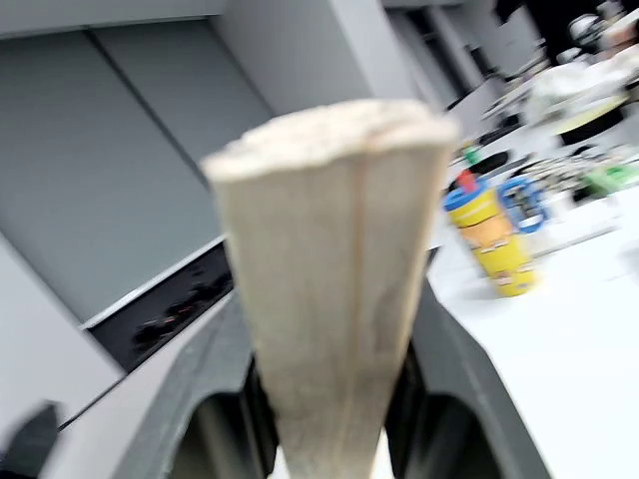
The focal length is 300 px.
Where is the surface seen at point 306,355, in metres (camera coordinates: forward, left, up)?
(0.059, 0.004, -0.020)

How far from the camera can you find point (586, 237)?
543 millimetres

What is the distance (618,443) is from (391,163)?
1.291 ft

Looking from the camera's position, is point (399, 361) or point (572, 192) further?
point (572, 192)

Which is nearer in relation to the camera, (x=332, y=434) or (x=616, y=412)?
(x=332, y=434)

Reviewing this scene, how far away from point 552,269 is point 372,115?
632 millimetres

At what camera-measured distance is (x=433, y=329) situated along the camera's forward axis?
62 millimetres

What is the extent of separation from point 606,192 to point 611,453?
0.50m

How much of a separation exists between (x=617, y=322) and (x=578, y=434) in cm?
16.5

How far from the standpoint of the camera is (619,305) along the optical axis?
39.4cm

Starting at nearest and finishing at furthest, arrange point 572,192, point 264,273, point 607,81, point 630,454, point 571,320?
point 264,273
point 630,454
point 571,320
point 572,192
point 607,81

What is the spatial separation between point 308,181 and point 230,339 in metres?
0.04

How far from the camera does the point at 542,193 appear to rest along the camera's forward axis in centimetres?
62.6

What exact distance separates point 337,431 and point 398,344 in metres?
0.03

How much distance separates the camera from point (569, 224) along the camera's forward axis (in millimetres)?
568

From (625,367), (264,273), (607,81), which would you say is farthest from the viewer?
(607,81)

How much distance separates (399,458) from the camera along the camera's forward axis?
6.5cm

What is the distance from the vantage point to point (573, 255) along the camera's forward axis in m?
0.54

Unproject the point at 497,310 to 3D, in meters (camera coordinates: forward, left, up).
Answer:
(0.539, -0.305, -0.103)

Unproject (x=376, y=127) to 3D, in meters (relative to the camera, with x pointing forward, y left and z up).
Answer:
(0.047, -0.008, 0.019)

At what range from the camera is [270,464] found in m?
0.07

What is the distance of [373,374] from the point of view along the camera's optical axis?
60mm
